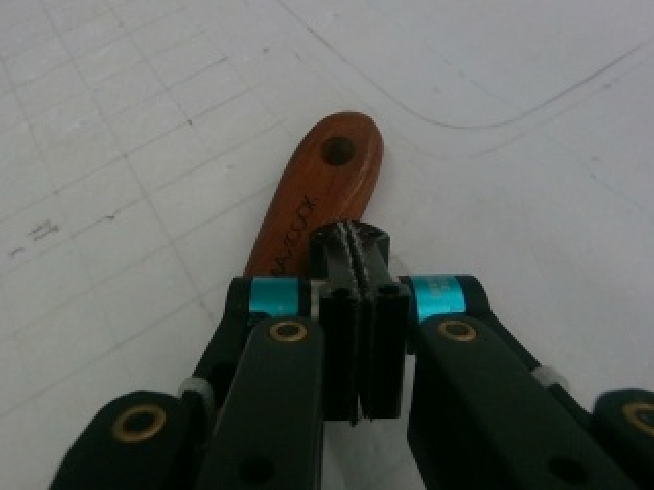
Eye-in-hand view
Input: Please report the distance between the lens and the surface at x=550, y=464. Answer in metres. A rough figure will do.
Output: around 0.05 metres
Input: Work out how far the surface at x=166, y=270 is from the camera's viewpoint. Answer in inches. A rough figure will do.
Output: around 5 inches
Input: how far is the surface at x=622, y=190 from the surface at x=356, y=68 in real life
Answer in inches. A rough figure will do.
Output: around 3 inches
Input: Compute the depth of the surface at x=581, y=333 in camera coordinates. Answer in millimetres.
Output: around 101 millimetres
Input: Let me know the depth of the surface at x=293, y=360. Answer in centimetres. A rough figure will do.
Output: around 6 centimetres
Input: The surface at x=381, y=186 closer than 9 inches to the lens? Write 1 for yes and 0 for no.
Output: 1
